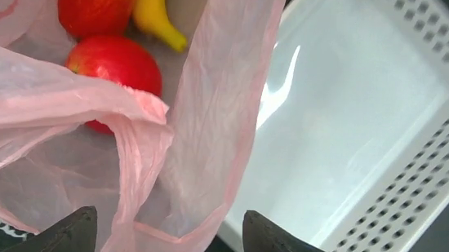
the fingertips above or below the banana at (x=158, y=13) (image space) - below
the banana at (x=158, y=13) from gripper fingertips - 21 cm
